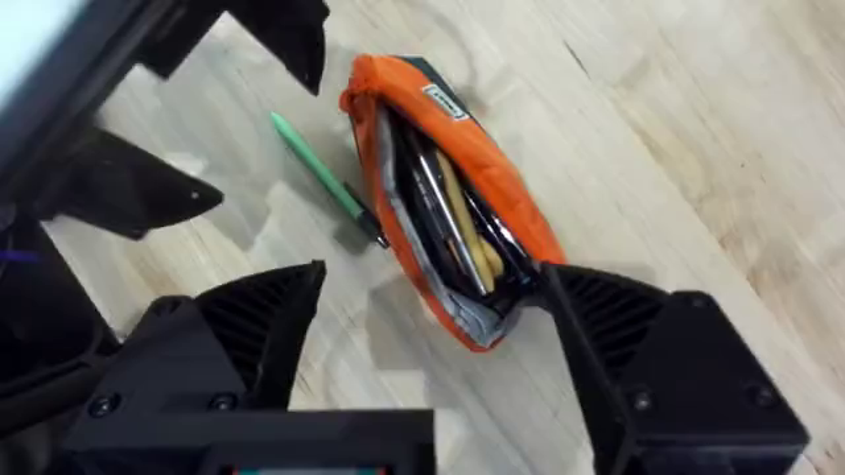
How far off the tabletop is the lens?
0.39m
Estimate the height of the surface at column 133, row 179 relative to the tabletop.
0.15m
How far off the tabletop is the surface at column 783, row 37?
0.00m
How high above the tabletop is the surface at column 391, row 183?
0.07m
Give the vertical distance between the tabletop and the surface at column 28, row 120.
0.29m
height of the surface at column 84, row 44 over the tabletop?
0.29m
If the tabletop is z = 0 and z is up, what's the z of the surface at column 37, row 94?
0.29m
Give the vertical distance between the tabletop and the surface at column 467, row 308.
0.05m
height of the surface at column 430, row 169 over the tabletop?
0.04m
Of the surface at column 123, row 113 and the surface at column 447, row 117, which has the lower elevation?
the surface at column 123, row 113
